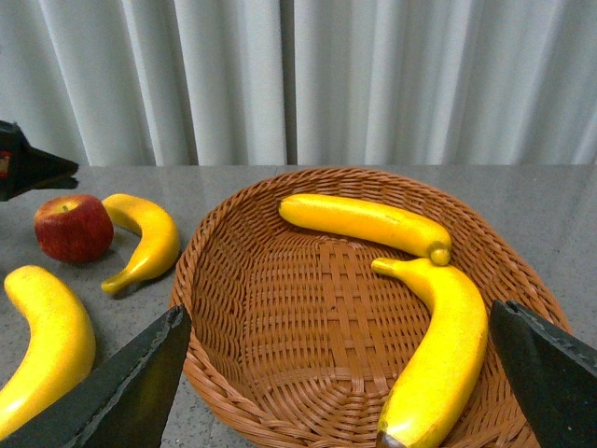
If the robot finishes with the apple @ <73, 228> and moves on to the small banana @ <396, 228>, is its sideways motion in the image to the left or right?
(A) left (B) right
B
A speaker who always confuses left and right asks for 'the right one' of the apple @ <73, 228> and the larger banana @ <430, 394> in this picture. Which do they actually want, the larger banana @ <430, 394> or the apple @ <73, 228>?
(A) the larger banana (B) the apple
B
